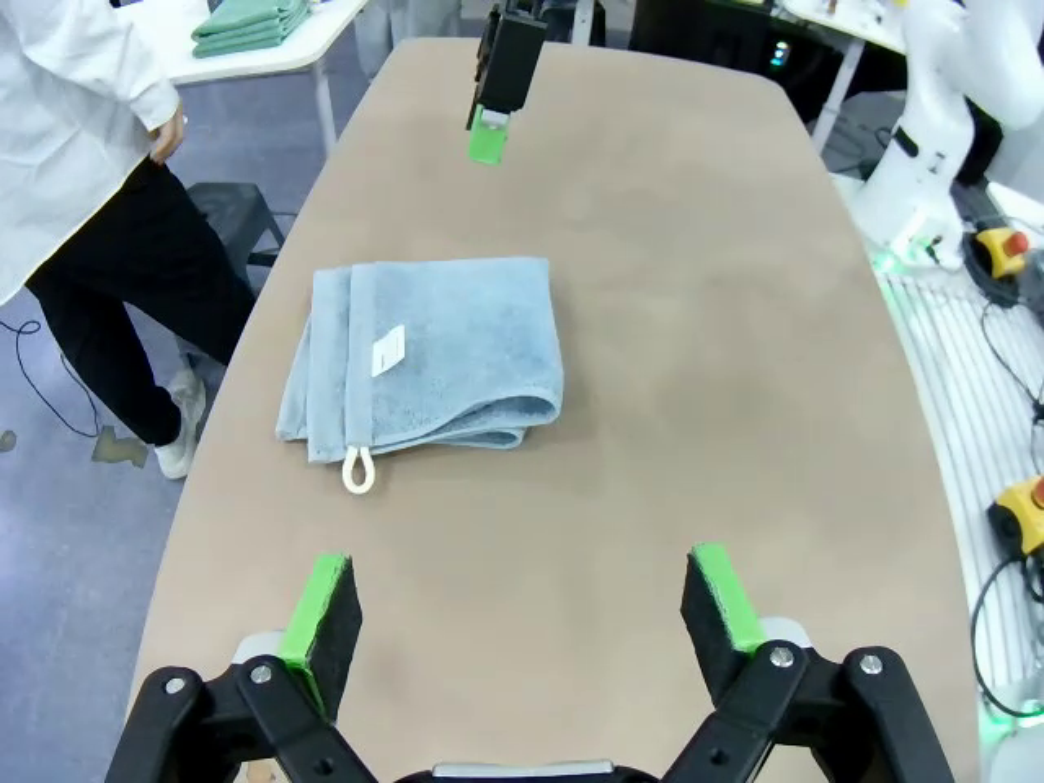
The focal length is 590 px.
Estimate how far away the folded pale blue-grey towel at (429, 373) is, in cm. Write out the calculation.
Real size ≈ 20.9 cm
Edges: (289, 379), (561, 369)
Size in the image = sqrt((561 - 289)^2 + (379 - 369)^2) = 272 px
Depth = focal length * real size / size in the image = 590 * 20.9 / 272 = 45.3 cm
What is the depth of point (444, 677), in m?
0.323
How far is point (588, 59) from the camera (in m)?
0.761
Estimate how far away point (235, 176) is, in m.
1.982
